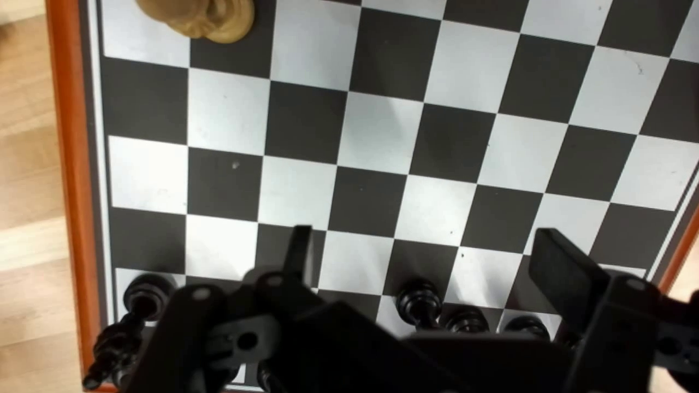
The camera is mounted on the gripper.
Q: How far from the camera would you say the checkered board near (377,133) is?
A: 21.3 centimeters
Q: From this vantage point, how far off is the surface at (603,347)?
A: 8.3 centimeters
